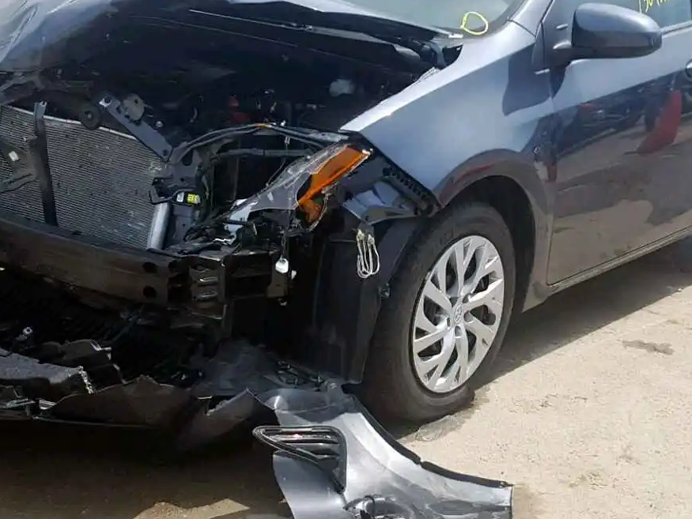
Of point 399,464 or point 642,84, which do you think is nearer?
point 399,464

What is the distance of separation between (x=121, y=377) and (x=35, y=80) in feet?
3.30

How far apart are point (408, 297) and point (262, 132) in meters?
0.66

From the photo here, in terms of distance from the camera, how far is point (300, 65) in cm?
388

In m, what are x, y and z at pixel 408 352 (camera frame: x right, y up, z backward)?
(0.19, -0.28, -3.90)

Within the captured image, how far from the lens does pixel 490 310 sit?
14.0 feet

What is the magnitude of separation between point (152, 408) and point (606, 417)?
168cm

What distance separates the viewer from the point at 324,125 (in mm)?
3771

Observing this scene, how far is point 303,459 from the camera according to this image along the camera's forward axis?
3503 millimetres

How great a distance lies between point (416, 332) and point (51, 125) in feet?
4.14

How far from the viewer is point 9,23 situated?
12.8ft

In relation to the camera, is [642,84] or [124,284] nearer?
[124,284]

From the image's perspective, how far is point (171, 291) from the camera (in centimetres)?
343

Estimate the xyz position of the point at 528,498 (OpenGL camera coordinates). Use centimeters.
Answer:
(53, -70, -378)

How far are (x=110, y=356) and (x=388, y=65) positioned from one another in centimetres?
120

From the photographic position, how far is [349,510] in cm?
341

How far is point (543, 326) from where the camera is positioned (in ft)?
17.0

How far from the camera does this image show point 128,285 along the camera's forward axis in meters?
3.47

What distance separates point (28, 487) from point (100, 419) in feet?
1.24

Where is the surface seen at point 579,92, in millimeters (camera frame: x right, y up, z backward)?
(799, 574, -4381)

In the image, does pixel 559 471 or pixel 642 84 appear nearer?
pixel 559 471
